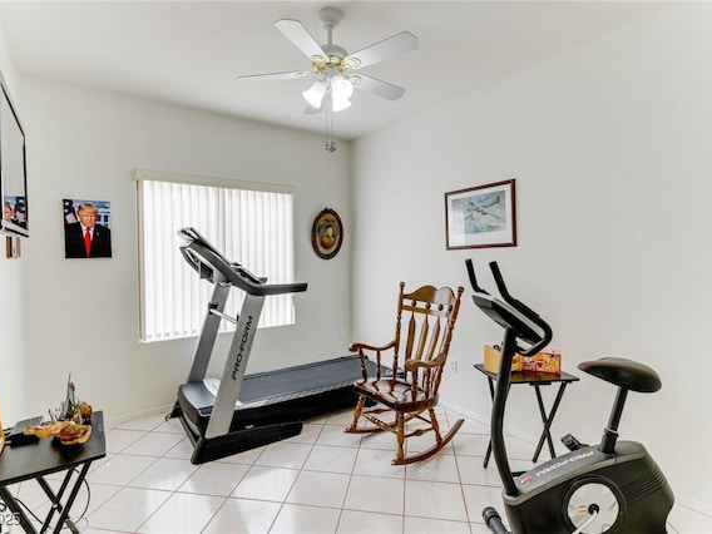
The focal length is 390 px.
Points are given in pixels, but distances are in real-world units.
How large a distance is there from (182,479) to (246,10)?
2.75 m

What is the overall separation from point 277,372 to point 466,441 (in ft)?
5.91

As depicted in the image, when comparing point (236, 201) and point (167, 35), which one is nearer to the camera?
point (167, 35)

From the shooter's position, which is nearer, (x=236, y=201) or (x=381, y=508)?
(x=381, y=508)

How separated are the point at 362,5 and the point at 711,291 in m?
2.36

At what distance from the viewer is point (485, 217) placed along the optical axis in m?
3.14

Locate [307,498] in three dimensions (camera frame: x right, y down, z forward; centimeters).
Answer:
(-27, 130, 220)

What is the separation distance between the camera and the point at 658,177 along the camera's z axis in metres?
2.22

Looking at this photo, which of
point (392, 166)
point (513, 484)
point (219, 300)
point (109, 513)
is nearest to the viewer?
point (513, 484)

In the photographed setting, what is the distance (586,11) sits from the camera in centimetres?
219

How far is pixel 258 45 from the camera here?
8.11ft

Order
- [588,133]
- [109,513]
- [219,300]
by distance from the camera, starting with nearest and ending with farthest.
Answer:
[109,513]
[588,133]
[219,300]

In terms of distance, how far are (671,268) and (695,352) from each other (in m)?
0.46

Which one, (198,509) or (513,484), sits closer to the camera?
(513,484)

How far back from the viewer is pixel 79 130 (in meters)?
3.03

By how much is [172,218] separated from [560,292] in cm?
319

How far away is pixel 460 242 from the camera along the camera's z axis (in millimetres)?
3334

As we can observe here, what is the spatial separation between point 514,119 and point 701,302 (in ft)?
5.45

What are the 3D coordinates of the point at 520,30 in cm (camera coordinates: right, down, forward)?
(99, -142, 237)

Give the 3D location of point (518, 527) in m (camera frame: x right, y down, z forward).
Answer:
(0.70, 1.12, 1.69)

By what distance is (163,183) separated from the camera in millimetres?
3408

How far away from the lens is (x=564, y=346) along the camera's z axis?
8.73ft

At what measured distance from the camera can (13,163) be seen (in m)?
1.65
